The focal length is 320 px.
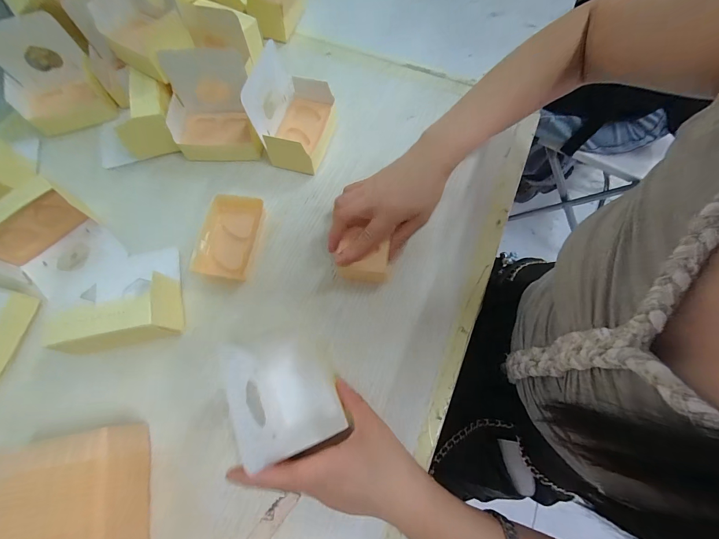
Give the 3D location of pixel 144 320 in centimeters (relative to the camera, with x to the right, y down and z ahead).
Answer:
(-19.8, 4.7, 29.9)

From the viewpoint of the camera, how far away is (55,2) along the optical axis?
0.39 metres

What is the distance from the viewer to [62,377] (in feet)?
1.07

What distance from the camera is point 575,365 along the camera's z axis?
241 millimetres

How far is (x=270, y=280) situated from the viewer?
37.1cm

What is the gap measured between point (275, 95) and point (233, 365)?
0.32 m

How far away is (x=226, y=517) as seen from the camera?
29.1 cm

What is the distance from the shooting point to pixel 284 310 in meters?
0.36

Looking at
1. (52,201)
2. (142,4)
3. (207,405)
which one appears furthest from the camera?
(142,4)

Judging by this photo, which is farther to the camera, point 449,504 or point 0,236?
point 0,236

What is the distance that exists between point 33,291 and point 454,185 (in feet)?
1.67

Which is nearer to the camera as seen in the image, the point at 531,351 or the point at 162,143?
the point at 531,351

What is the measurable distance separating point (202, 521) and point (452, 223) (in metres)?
0.39

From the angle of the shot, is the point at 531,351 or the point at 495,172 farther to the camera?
the point at 495,172

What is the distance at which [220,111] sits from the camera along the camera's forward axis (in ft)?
1.40

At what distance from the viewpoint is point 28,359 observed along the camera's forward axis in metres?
0.34

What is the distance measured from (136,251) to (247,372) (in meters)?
0.20

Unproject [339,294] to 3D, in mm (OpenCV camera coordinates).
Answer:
(-23, 28, 365)

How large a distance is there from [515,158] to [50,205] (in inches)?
22.03

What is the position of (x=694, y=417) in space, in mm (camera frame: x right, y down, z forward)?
(169, 74, 164)

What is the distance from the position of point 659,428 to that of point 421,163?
0.27 meters

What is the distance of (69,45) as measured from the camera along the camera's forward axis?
417 mm

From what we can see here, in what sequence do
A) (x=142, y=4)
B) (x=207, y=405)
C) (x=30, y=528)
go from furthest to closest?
(x=142, y=4)
(x=207, y=405)
(x=30, y=528)
